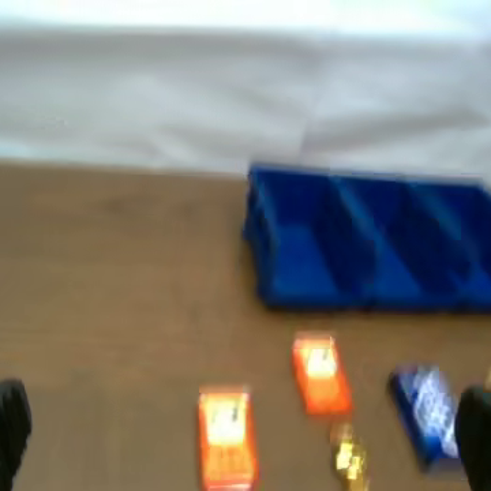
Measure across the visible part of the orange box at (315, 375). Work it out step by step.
Actual size ≈ 4.0 cm
Opposite edges: (297, 381), (342, 368)
Size in pixels = √((342 - 297)² + (381 - 368)²) = 47 px
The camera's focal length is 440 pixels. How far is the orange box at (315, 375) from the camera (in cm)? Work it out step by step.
Distance = focal length × actual size / size in pixels = 440 × 4.0 / 47 = 37.4 cm
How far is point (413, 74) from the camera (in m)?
0.578
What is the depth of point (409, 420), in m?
0.345
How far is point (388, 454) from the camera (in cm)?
32.7
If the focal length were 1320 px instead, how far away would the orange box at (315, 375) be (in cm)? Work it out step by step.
Distance = focal length × actual size / size in pixels = 1320 × 4.0 / 47 = 112.3 cm
